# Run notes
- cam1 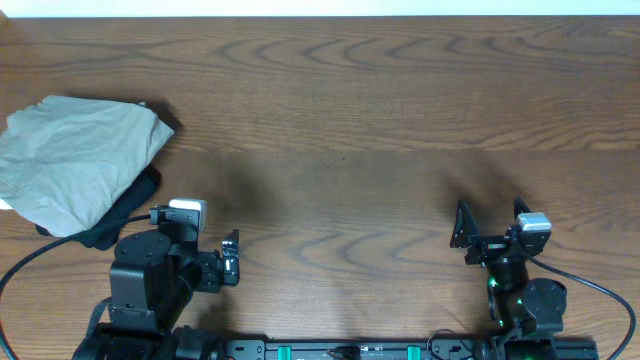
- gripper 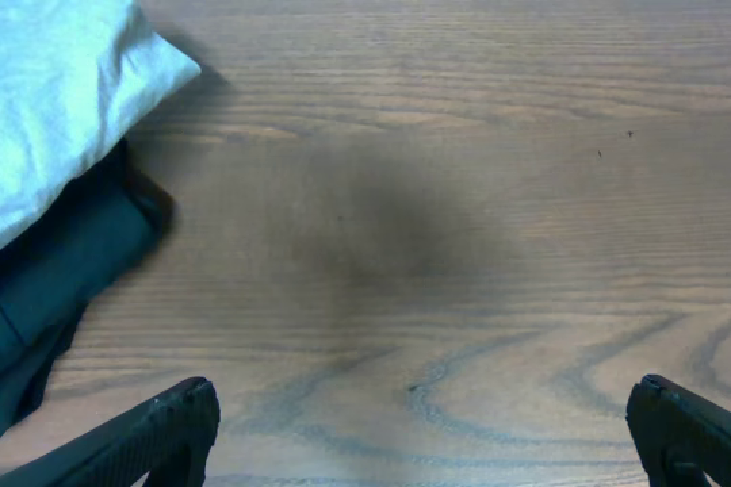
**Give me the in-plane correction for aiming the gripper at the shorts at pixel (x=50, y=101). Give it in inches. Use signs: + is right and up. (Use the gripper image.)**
-7.7, 1.6

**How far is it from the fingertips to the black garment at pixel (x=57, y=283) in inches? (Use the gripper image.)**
10.4

